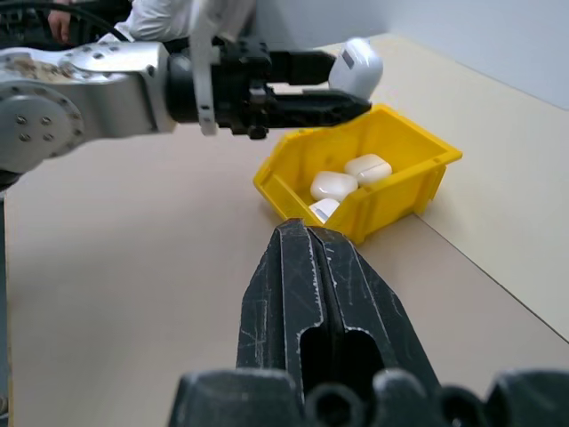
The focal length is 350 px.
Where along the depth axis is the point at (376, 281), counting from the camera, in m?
roughly 0.069 m

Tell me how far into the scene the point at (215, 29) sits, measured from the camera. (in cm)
roughly 21.1 cm

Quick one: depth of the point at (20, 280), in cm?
roughly 30.1 cm

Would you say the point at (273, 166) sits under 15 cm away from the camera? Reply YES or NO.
NO

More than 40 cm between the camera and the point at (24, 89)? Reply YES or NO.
NO

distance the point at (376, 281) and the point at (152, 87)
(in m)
roughly 0.212 m

